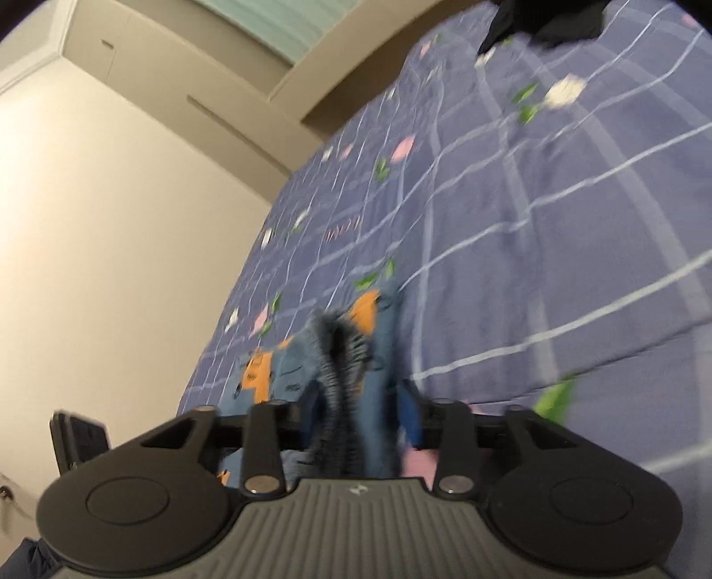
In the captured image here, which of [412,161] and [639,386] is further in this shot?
[412,161]

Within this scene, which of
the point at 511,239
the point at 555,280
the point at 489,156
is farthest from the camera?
the point at 489,156

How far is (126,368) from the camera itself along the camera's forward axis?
42.34 inches

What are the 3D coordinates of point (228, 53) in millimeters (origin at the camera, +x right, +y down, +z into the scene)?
(-668, -1302, 1184)

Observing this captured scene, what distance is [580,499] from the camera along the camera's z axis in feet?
0.145

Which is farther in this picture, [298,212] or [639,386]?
[298,212]

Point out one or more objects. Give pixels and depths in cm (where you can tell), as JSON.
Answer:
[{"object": "cream wall", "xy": [111, 245], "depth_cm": 113.5}, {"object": "gathered elastic waistband", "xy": [338, 356]}]

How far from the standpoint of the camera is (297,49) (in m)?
1.397

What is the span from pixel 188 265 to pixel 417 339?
1.494 metres

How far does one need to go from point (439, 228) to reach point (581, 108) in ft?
0.470

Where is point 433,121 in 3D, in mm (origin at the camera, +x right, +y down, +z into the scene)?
(81, -211, 318)

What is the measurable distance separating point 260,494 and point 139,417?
1.379 metres

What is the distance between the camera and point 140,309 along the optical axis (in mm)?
1182

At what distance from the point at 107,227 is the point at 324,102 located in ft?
3.903

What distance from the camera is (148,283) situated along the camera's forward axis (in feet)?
4.040

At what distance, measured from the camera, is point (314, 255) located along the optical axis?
408 millimetres

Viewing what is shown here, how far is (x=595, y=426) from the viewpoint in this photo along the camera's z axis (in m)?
0.081

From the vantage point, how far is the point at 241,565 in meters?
0.036
